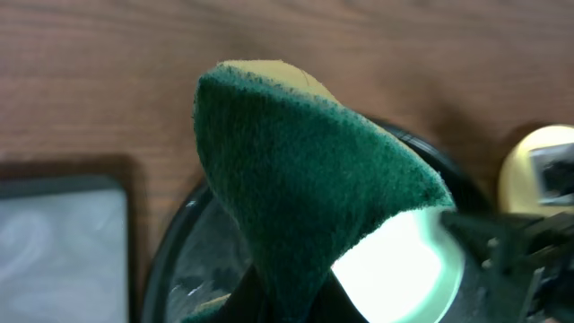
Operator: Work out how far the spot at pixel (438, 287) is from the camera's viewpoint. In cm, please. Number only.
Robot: 28.7
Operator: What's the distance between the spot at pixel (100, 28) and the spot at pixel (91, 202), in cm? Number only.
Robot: 17.3
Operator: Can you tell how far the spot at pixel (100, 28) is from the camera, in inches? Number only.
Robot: 11.3
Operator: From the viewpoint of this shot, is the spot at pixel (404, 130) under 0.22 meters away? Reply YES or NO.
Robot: NO
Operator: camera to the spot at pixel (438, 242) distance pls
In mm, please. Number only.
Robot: 293
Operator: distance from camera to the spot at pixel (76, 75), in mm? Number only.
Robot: 273
